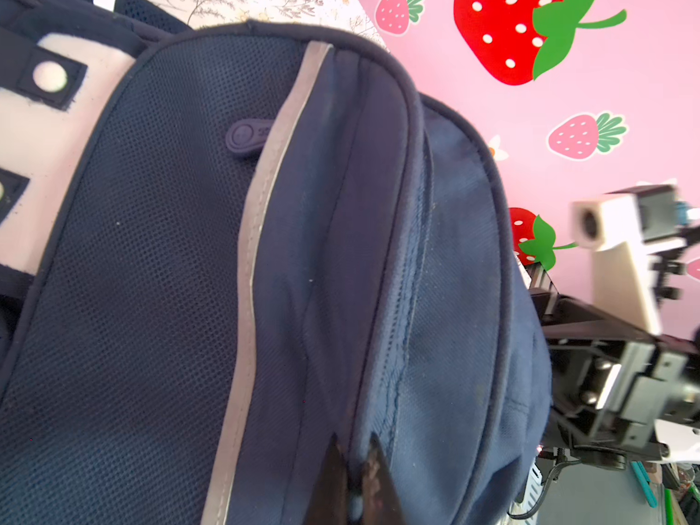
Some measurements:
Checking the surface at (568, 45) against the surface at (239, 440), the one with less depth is the surface at (239, 440).
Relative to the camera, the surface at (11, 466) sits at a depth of 126mm.
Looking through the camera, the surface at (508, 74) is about 504mm away.
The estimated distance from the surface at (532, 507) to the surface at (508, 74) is 600mm.
